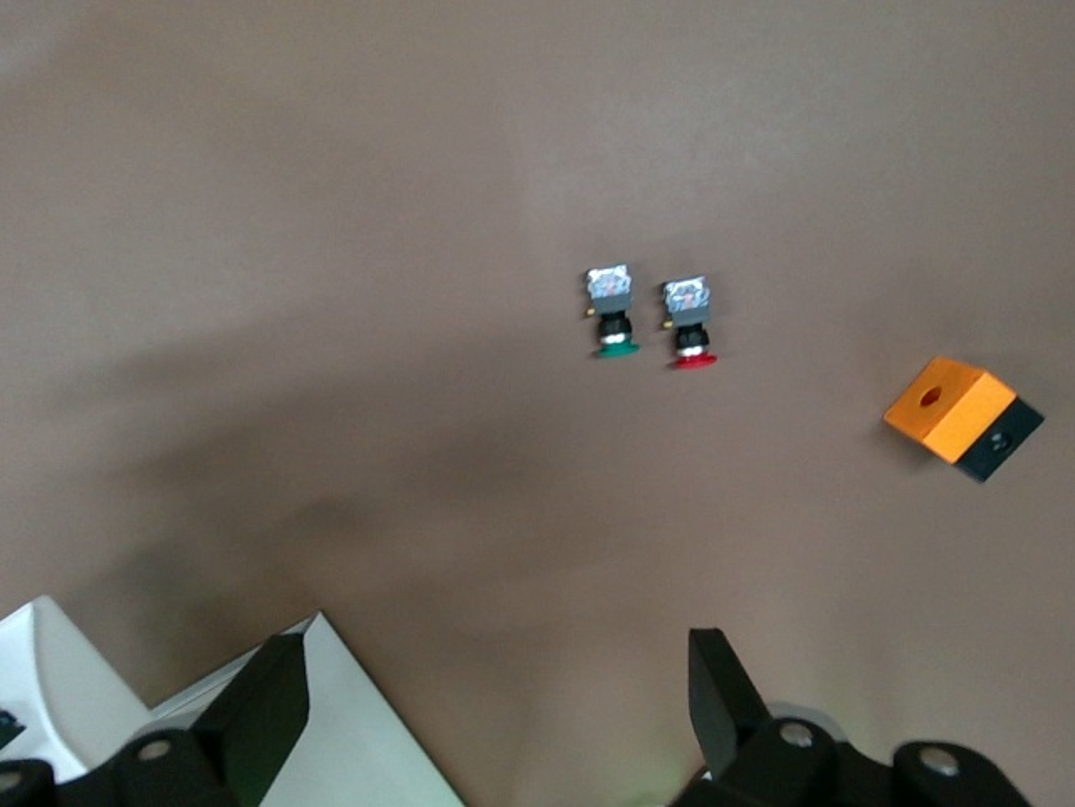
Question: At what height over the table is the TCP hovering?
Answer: I'd estimate 447 millimeters.

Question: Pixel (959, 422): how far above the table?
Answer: It's 77 millimeters up.

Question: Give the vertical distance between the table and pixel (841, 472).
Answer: It's 0 millimeters up.

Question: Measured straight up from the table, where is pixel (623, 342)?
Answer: Its height is 25 millimeters.

